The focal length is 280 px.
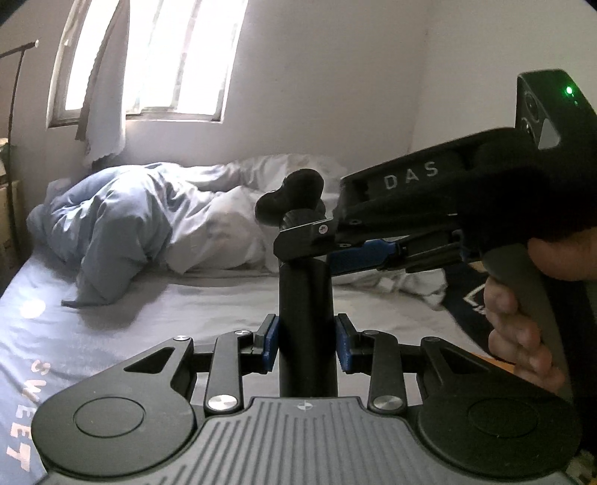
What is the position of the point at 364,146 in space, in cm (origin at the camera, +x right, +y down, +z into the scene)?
(30.5, -58.5, 139.7)

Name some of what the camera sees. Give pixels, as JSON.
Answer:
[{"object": "lobed knob", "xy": [289, 196]}]

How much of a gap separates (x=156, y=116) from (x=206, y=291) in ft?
2.90

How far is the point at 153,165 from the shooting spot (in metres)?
0.97

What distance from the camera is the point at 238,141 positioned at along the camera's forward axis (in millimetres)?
1163

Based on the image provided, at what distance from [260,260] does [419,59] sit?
1491 mm

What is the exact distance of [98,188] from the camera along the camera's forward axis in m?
0.77

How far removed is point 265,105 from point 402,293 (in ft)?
3.25

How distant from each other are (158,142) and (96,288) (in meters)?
0.74

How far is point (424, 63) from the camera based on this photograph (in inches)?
49.61

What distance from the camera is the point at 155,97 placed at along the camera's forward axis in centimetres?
99.7

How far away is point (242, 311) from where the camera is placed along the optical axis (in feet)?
2.29

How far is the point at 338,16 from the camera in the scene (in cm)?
102.2

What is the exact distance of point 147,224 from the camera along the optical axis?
649 mm

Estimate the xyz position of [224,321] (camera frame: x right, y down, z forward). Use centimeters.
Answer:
(-20.4, 16.0, 65.0)

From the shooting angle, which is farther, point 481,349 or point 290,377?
point 481,349

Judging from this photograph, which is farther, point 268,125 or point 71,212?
point 268,125

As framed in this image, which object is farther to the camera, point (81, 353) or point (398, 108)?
point (398, 108)
